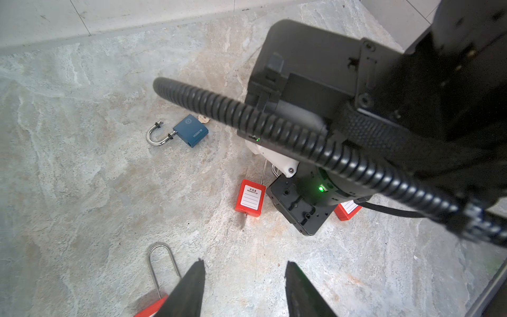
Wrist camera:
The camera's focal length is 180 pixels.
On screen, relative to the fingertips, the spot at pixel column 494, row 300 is lower.
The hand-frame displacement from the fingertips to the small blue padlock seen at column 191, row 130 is 8.6 centimeters to the left, 0.8 centimeters up and 23.0 centimeters forward.
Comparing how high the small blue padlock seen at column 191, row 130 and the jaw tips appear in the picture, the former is higher.
